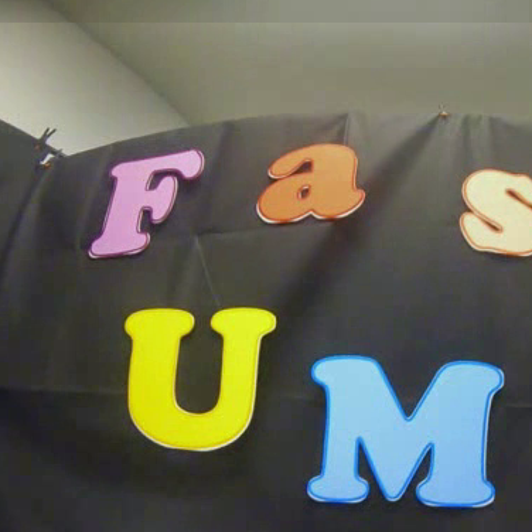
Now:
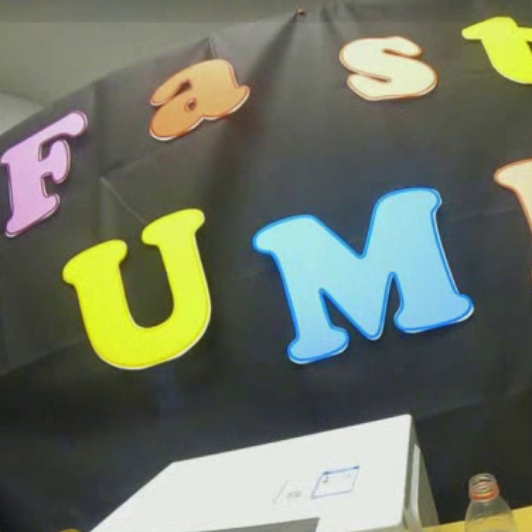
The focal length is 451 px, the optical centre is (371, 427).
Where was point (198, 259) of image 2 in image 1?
[256, 364]
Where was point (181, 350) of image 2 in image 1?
[210, 446]
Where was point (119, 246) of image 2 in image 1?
[187, 319]
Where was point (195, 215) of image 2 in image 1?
[268, 319]
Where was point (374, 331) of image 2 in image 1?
[394, 493]
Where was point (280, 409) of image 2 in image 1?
[282, 531]
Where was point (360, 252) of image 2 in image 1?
[408, 413]
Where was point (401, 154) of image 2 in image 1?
[483, 319]
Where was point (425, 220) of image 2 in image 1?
[481, 399]
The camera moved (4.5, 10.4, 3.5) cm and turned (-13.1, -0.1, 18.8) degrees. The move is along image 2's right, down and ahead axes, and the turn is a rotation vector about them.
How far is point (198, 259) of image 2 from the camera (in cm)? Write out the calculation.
Same point in image 1: (256, 364)
Lens distortion: too large to triangulate
Depth ≈ 67.7 cm
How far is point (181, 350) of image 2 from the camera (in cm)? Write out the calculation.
Same point in image 1: (210, 446)
Lens distortion: too large to triangulate
Depth ≈ 71.8 cm
